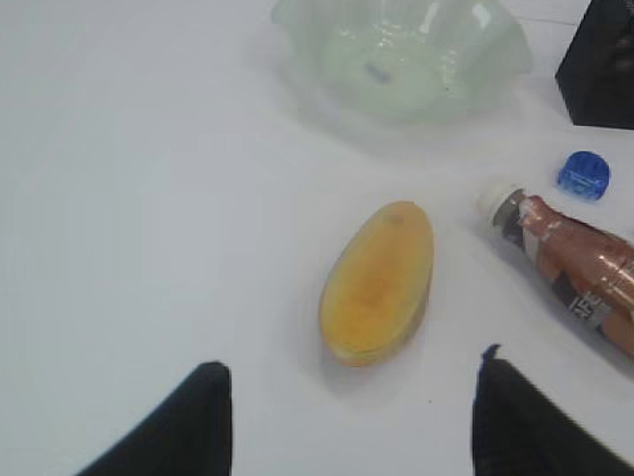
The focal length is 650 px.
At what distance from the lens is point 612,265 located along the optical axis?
0.403 meters

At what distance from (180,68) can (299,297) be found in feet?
0.816

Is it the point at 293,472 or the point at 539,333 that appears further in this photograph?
the point at 539,333

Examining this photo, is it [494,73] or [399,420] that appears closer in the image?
[399,420]

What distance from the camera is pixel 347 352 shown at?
1.141ft

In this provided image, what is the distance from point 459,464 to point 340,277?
12.5cm

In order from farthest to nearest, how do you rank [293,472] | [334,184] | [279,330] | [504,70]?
[504,70], [334,184], [279,330], [293,472]

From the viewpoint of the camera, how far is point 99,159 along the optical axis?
0.482 metres

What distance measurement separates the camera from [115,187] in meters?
0.466

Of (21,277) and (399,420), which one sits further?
(21,277)

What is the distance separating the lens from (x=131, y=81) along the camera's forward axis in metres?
0.540

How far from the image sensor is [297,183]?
489 millimetres

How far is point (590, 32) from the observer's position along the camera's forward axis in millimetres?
547

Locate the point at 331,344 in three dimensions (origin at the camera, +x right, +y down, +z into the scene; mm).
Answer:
(8, 57, 353)

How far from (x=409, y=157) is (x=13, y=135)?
29.8 centimetres

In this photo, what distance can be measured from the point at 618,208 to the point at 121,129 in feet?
1.294

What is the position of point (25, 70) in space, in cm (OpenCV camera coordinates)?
(-23.2, -13.3, 53.2)

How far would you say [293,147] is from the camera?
51.3 centimetres

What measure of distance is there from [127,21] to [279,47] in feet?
0.446

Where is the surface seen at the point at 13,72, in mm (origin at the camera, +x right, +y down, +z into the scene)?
(-240, -131, 529)

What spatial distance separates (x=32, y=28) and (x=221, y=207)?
0.254 m

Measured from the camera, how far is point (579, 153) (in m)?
0.523

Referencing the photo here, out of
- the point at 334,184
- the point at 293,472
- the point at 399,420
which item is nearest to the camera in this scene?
the point at 293,472
